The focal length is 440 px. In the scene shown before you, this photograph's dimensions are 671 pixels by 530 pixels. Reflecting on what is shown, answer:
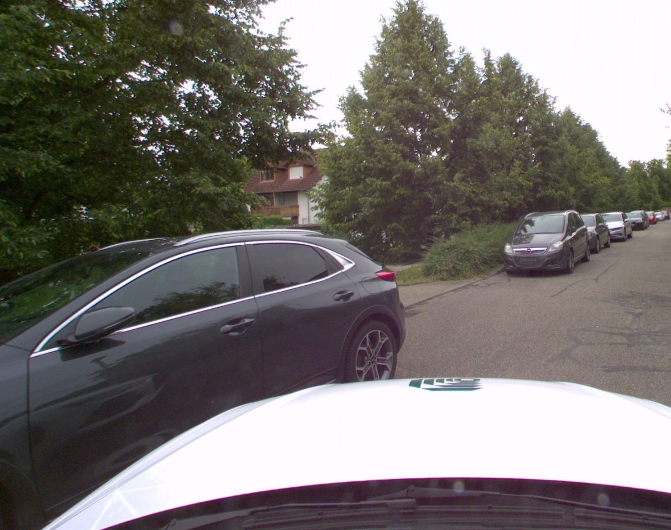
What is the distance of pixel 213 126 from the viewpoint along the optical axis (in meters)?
6.78

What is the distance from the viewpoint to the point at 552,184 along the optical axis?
21291mm

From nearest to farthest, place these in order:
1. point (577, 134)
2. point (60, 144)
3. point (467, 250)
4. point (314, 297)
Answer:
point (314, 297) → point (60, 144) → point (467, 250) → point (577, 134)

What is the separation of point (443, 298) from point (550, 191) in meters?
15.3

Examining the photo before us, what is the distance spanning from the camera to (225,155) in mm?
8839

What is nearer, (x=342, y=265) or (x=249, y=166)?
(x=342, y=265)

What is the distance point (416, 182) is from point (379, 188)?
1.25m

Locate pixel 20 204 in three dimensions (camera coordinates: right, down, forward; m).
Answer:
(-4.10, -0.87, 7.00)

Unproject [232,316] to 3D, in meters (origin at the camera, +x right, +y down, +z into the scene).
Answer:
(-0.59, 0.30, 2.98)

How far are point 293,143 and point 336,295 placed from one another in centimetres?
537

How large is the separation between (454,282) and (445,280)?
59 cm

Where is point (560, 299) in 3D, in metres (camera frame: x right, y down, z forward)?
(3.89, 0.63, 7.03)

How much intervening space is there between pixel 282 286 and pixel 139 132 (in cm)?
678

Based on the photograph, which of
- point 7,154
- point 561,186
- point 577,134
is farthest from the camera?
point 577,134

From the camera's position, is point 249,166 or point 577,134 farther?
point 577,134

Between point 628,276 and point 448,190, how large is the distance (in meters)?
6.29

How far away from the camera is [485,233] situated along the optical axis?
1244 cm

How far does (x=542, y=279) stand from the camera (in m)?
9.61

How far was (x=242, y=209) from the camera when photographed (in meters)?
9.43

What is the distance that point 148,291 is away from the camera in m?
4.19

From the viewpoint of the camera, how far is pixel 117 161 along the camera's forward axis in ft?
23.6

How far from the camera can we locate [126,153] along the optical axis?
729 cm
